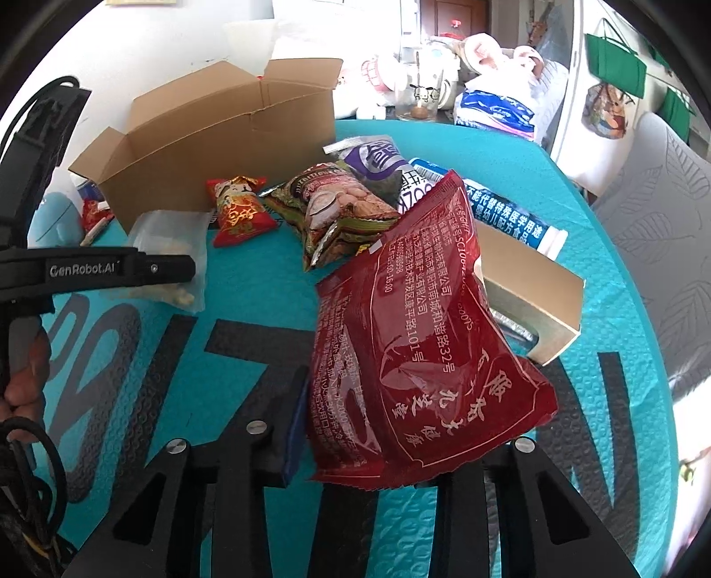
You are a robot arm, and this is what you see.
Question: From the camera's point of view, which is nearer: point (309,347) or point (303,492)?
Answer: point (303,492)

Question: Guess how far point (404,387) is from the lens. Roughly is fine.
Answer: approx. 7 centimetres

Question: What's the camera's distance to point (467,233)? Roughly is fine.
Answer: approx. 8 centimetres

Question: Depth reading at point (216,119)? Roughly is fine.
Answer: approx. 33 centimetres

